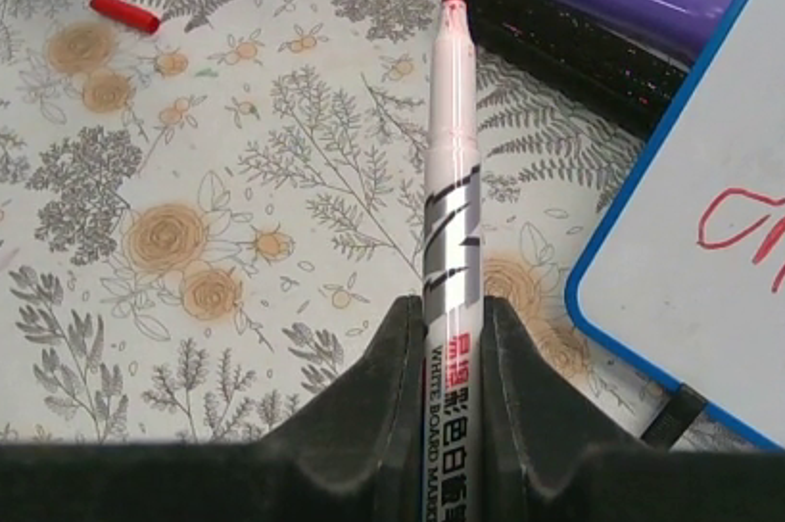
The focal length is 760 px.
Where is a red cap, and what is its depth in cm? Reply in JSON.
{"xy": [112, 8], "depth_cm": 45.0}
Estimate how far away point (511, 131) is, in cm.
42.4
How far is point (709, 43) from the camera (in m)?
0.320
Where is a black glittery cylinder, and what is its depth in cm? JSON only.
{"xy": [544, 37], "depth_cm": 41.7}
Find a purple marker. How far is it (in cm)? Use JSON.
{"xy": [676, 18], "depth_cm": 42.7}
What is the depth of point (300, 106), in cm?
42.8
